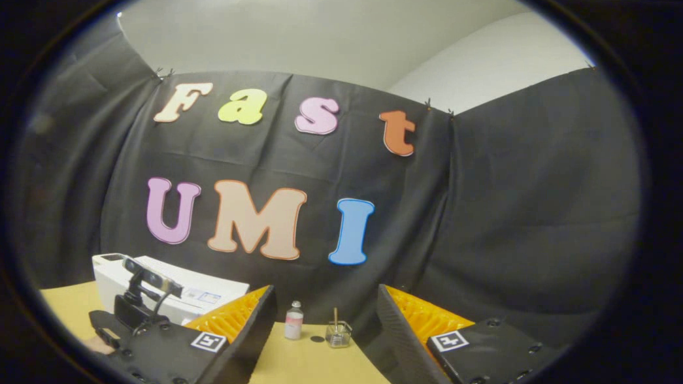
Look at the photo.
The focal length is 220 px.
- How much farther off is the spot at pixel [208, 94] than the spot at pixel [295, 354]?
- around 349 mm
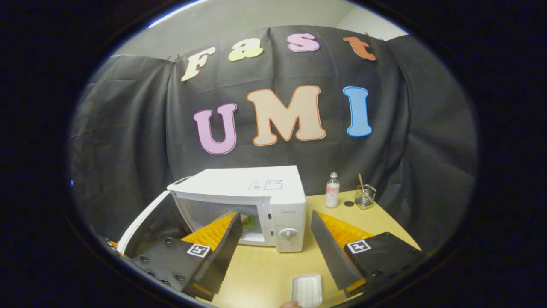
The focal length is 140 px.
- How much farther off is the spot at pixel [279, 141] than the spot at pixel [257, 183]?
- around 302 mm
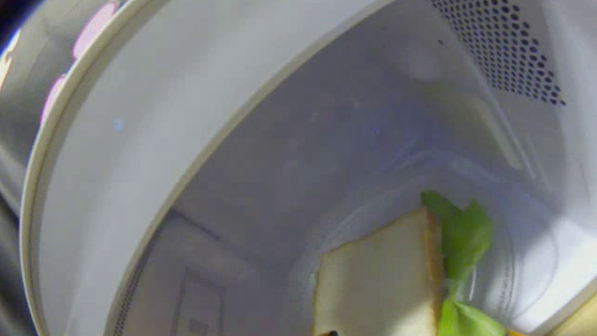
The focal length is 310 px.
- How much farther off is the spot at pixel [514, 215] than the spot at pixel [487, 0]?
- around 94 mm
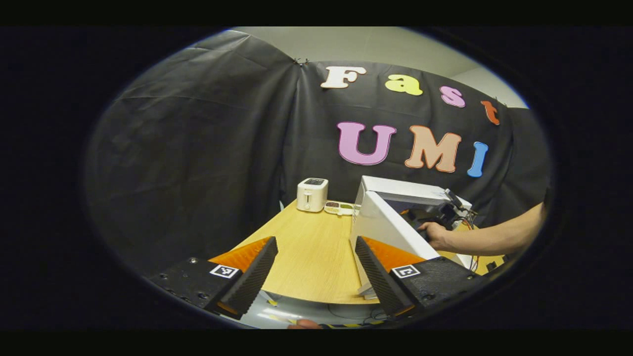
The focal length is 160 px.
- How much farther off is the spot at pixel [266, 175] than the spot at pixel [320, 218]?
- around 129 mm
